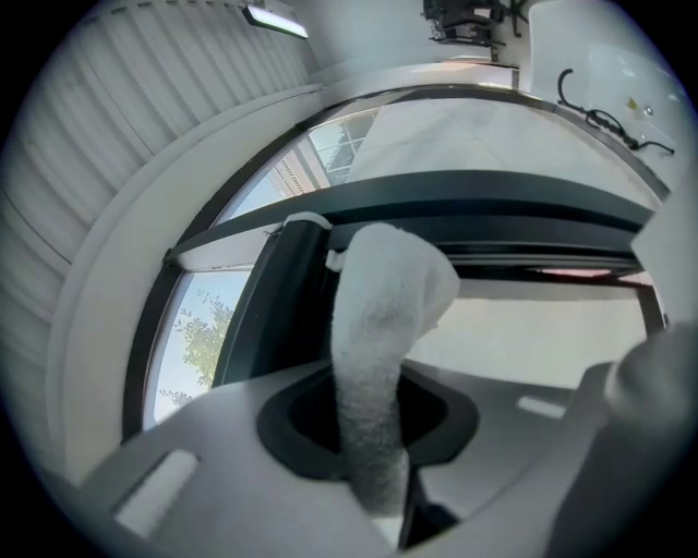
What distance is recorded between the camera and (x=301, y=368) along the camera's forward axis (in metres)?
0.082

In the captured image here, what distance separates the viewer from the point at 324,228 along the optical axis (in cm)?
16.0

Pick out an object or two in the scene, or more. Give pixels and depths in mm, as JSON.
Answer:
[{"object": "single white cloth", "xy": [382, 317], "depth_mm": 82}]

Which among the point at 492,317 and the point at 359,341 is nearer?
the point at 359,341

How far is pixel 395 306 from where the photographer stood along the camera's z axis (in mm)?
84

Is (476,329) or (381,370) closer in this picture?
(381,370)

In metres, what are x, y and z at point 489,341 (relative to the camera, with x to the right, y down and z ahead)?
(0.151, 0.073, 0.146)

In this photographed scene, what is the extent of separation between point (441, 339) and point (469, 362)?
4.1 centimetres

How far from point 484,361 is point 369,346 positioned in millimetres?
159

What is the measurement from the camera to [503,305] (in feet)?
0.502

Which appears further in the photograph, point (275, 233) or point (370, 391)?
point (275, 233)

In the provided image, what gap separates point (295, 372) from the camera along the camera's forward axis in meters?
0.078

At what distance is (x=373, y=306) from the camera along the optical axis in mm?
83

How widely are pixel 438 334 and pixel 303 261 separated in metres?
0.163

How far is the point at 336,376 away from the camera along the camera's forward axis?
7.9 cm

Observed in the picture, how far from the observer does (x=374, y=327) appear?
81mm

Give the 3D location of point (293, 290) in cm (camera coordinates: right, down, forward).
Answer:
(-4.9, 1.2, 13.1)

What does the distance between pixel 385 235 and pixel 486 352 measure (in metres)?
0.173
